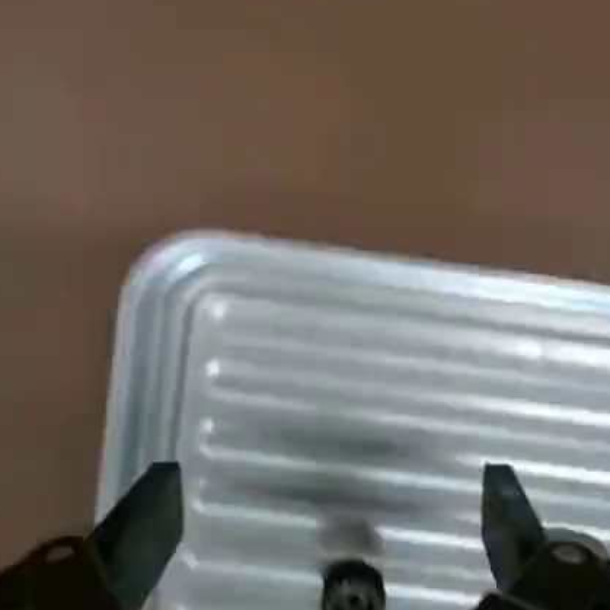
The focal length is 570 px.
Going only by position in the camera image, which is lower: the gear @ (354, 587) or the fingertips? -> the gear @ (354, 587)
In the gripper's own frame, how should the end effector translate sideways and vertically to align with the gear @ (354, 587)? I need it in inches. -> 0.2 inches to the right; 2.0 inches down
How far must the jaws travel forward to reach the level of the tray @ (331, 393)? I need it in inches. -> 1.5 inches
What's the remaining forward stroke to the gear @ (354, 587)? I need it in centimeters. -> 2.3 centimeters
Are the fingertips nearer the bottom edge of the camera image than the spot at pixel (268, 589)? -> no
